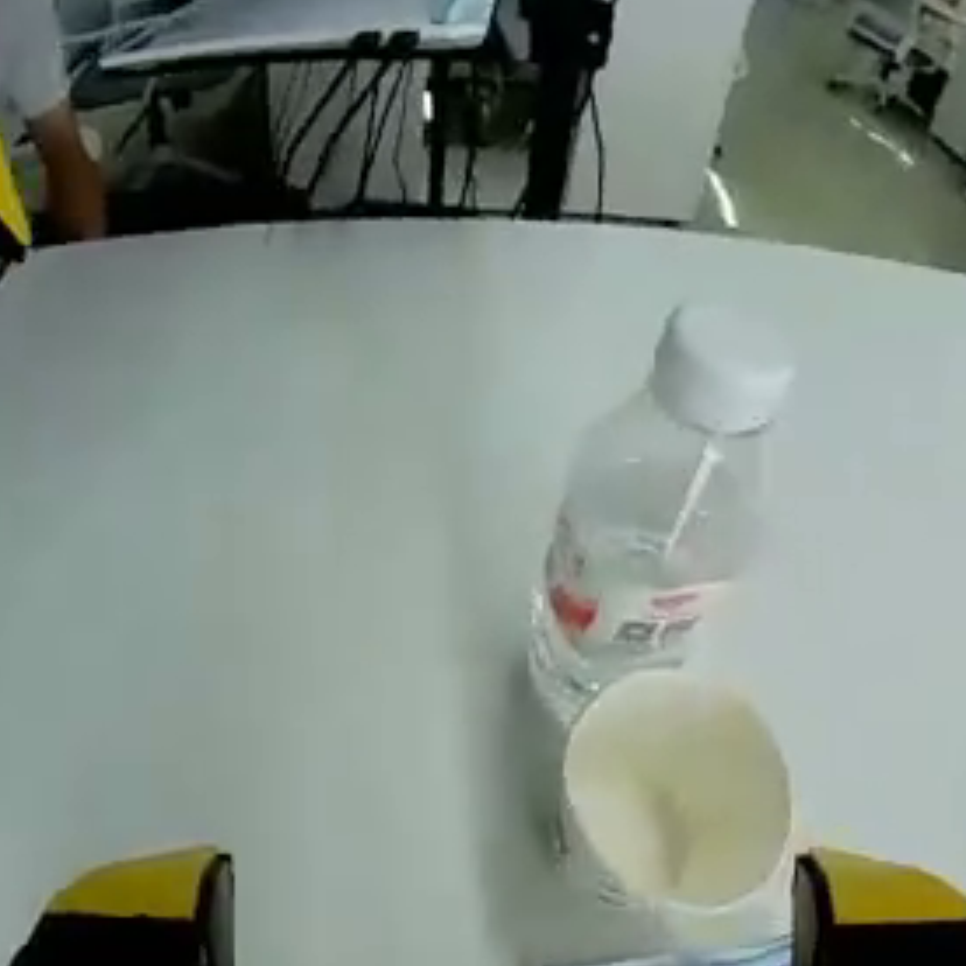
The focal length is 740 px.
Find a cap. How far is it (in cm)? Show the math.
Pixel: (719, 362)
Edges: (656, 350), (786, 393)
Apparent span = √((786 − 656)² + (393 − 350)²) = 137 px
Real span ≈ 3.1 cm
Distance from the camera = focal length × real span ÷ apparent span = 740 × 3.1 ÷ 137 = 16.7 cm
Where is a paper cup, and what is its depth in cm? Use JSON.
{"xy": [673, 771], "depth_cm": 23.3}
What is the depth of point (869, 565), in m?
0.353
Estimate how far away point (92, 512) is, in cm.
32.6
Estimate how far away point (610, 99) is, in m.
1.676
